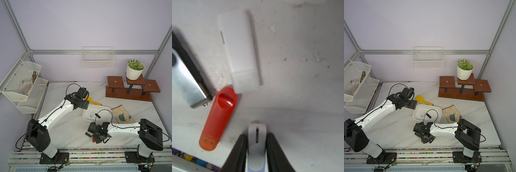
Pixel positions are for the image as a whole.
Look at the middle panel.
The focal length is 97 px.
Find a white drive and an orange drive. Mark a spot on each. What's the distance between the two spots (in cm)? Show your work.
White drive: pixel (240, 49), depth ≈ 6.8 cm
Orange drive: pixel (219, 117), depth ≈ 8.1 cm
Gap in the image plane ≈ 5.3 cm
Depth gap = 8.1 - 6.8 = 1.3 cm
Distance = sqrt(gap in the image plane^2 + depth gap^2) = sqrt(5.3^2 + 1.3^2) = 5.5 cm
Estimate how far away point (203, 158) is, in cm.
10.6
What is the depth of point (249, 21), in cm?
6.5
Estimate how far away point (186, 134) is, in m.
0.096
